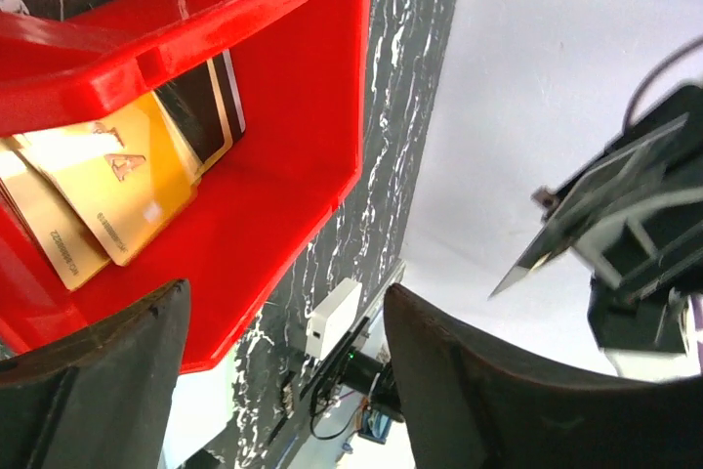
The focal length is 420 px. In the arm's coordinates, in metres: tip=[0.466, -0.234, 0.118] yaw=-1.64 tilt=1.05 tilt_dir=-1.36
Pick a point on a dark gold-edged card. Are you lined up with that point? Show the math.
Dark gold-edged card: pixel (75, 254)
Spot straight below the gripper: (114, 217)
Gap right in the picture ≈ -0.019 m
Gap up in the picture ≈ -0.011 m
Picture right, in the arm's axes = (cos(yaw), sin(yaw)) = (cos(-1.64), sin(-1.64)) = (-0.069, -0.998)
Picture up, in the arm's axes = (-sin(yaw), cos(yaw)) = (0.998, -0.069)
Move = gap right · picture right + gap up · picture up = -0.019 · (-0.069, -0.998) + (-0.011) · (0.998, -0.069) = (-0.010, 0.020) m
Target = tip + move = (0.466, -0.234) + (-0.010, 0.020) = (0.456, -0.214) m
Distance to move = √((-0.010)² + 0.020²) = 0.022 m
Lined up (within 0.02 m)? 0.022 ≥ 0.02, so no
